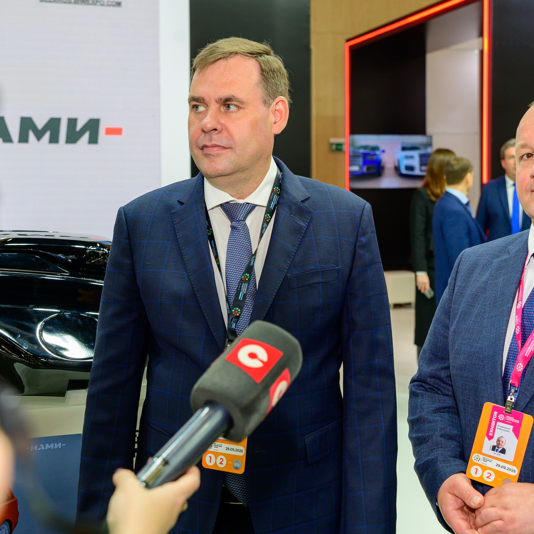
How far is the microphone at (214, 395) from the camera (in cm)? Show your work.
Opposite edges: (283, 328), (147, 488)
True size across the line of sight ≈ 23.0 cm
Size in the image = √((283 − 147)² + (488 − 328)²) = 210 px
Focal length ≈ 890 px
Distance = focal length × true size ÷ size in the image = 890 × 23.0 ÷ 210 = 97.5 cm
